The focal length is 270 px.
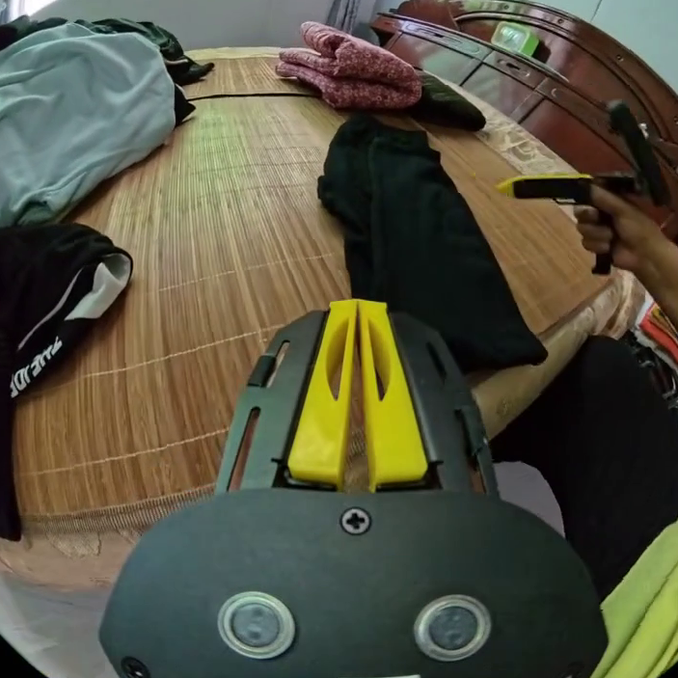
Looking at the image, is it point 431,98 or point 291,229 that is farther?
point 431,98

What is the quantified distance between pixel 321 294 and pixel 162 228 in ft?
0.677

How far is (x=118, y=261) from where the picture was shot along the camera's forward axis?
0.681ft

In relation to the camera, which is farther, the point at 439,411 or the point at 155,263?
the point at 155,263

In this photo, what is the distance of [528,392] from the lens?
28.0cm

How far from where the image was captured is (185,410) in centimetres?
18.6

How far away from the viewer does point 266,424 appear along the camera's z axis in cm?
7.4

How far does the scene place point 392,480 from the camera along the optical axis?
64 mm

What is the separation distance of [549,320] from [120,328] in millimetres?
500

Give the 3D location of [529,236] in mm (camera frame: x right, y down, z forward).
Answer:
(360, -185, 412)

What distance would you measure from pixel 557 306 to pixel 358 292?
0.319 meters

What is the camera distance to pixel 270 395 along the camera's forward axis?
81mm

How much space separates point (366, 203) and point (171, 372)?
11.07 inches

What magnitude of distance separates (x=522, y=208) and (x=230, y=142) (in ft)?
1.976

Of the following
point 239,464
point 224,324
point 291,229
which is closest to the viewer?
point 239,464

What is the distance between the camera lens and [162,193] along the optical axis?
0.949 ft

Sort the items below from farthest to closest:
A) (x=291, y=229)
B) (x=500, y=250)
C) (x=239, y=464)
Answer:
(x=500, y=250) → (x=291, y=229) → (x=239, y=464)

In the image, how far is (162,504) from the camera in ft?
0.491

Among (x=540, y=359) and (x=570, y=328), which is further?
(x=570, y=328)

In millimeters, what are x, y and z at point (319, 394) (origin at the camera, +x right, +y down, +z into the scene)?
(-6, 17, 82)

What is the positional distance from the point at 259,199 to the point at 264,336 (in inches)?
7.69

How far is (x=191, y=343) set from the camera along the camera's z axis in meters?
0.210

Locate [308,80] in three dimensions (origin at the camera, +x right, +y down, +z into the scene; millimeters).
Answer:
(-90, -650, 495)
